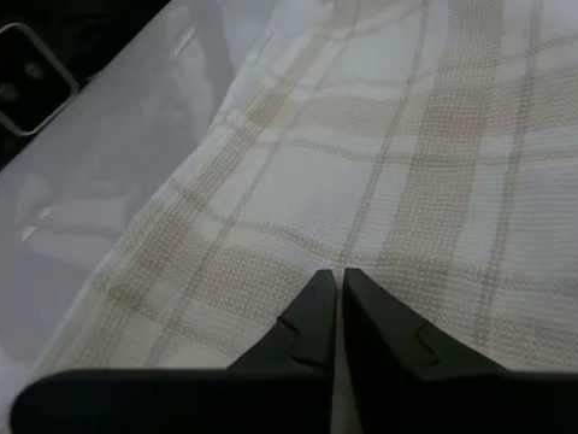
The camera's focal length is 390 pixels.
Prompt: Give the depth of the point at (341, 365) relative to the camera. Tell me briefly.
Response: 9.2 centimeters from the camera.

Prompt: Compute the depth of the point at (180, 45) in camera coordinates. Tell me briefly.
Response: Maybe 18.5 centimeters.

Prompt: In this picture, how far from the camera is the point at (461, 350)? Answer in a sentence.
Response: The camera is 6.3 centimeters from the point at (461, 350).

